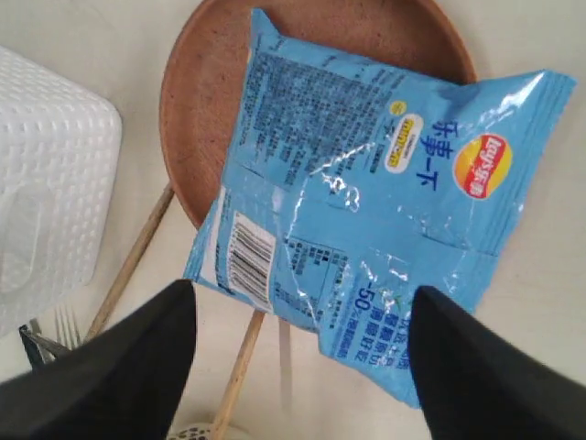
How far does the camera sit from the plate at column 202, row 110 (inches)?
8.9in
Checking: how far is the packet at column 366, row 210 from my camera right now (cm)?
15.7cm
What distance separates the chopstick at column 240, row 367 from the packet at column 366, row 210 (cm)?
12.5cm
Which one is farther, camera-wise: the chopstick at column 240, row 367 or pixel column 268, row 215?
the chopstick at column 240, row 367
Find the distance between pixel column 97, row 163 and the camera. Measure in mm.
242mm
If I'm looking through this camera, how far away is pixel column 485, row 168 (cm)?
14.1cm
